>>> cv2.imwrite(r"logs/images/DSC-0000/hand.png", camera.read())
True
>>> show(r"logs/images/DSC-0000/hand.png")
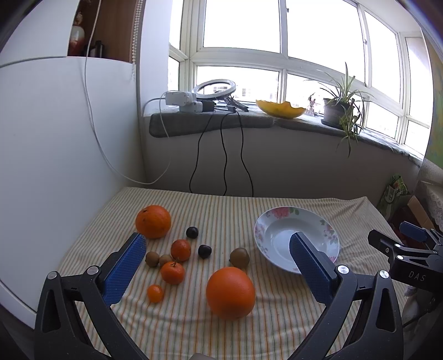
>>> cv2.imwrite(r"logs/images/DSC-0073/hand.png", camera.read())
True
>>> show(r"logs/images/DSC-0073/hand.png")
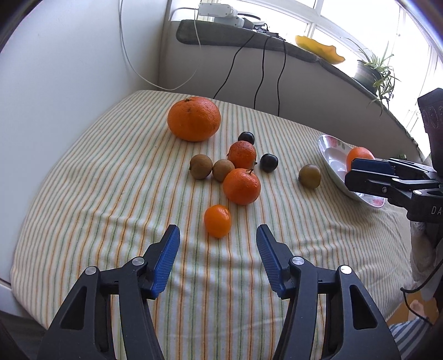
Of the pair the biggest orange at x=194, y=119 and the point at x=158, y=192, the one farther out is the biggest orange at x=194, y=119.
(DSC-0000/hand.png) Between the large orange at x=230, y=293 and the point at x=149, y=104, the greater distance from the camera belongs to the point at x=149, y=104.
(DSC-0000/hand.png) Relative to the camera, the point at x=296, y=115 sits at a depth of 49.7 cm.
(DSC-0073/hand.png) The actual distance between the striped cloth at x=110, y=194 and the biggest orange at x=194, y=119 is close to 12.8 cm.
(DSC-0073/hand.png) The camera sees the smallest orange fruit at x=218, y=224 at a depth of 13.6 cm.
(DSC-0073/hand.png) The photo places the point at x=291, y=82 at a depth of 41.4 cm.
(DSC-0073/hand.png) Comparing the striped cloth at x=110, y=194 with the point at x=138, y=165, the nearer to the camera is the striped cloth at x=110, y=194.
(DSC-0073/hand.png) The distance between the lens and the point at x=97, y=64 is 16.9 cm.
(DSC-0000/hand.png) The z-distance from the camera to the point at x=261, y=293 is 21.0 cm.
